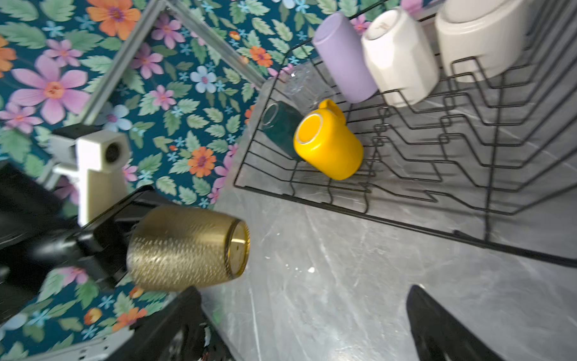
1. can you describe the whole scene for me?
a dark wire rack sits on a grey surface, holding a yellow mug, a dark green mug, a purple cup, white cups and a clear glass. a black gripper on the left is by a gold ribbed tumbler. behind it all is a teal floral pattern with pink, orange and pale blue flowers.
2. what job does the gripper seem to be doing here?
it seems to be moving a gold ribbed tumbler to or from a dish rack.
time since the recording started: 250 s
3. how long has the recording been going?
it's been going for 250 s.
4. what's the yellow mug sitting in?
the dark wire rack
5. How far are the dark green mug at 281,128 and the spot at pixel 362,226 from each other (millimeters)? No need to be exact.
213 millimeters
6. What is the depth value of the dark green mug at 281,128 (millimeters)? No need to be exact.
391 millimeters
